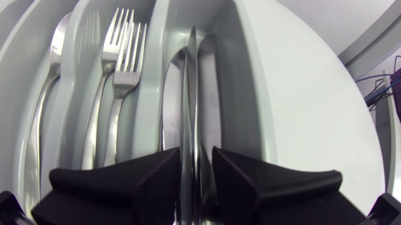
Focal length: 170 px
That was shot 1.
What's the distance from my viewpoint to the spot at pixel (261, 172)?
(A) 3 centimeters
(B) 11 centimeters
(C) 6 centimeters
(C) 6 centimeters
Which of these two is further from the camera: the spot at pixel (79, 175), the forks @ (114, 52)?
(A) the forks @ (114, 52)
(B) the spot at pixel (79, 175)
(A) the forks @ (114, 52)
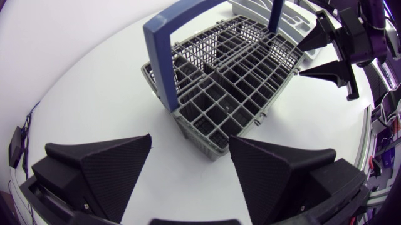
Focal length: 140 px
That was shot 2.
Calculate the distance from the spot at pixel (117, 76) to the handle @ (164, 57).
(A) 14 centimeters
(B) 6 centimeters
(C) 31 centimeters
(C) 31 centimeters
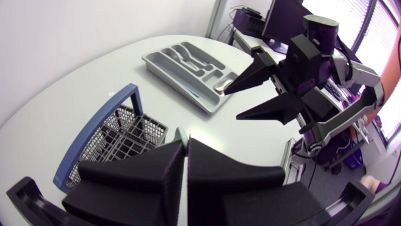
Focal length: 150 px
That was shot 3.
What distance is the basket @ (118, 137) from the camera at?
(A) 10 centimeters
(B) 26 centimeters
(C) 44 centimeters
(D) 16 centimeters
(B) 26 centimeters
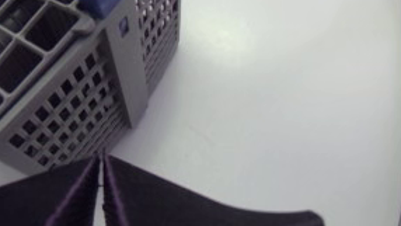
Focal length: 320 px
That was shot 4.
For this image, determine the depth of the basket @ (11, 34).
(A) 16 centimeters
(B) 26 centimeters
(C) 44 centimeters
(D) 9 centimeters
(D) 9 centimeters
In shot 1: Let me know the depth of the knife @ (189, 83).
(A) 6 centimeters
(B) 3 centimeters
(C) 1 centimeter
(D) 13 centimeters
(D) 13 centimeters
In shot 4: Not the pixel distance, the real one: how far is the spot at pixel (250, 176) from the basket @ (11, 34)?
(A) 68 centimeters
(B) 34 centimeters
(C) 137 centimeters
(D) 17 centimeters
(D) 17 centimeters
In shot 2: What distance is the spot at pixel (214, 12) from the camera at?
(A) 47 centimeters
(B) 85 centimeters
(A) 47 centimeters
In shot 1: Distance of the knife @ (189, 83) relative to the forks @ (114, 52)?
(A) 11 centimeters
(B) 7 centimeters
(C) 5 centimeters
(B) 7 centimeters
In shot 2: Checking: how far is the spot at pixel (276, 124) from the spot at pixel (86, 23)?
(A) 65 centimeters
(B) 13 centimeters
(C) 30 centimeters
(A) 65 centimeters
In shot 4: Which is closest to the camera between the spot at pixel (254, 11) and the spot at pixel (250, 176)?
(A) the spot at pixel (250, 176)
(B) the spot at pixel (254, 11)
(A) the spot at pixel (250, 176)
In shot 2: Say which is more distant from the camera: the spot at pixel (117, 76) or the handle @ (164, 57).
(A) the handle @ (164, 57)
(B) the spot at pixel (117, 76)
(B) the spot at pixel (117, 76)
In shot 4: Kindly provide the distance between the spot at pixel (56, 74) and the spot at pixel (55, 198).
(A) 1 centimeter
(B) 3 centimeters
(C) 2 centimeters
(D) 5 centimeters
(D) 5 centimeters
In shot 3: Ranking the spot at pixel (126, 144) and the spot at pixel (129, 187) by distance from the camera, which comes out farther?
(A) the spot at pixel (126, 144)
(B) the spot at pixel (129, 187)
(A) the spot at pixel (126, 144)
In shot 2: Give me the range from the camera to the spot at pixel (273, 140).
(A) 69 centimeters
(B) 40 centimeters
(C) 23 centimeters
(C) 23 centimeters
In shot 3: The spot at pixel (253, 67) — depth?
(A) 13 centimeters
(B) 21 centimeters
(B) 21 centimeters
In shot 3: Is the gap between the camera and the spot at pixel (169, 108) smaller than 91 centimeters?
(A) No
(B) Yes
(B) Yes
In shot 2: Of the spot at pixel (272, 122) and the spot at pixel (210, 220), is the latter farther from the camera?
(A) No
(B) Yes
(A) No
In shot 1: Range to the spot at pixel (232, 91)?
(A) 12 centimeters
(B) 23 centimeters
(A) 12 centimeters
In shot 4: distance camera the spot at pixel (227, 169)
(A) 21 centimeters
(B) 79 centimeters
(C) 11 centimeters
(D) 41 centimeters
(A) 21 centimeters
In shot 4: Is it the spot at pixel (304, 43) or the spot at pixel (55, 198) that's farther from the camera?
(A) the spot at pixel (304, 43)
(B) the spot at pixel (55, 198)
(A) the spot at pixel (304, 43)
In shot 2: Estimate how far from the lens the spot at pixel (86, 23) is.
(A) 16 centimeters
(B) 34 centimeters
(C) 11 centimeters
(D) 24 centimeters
(B) 34 centimeters
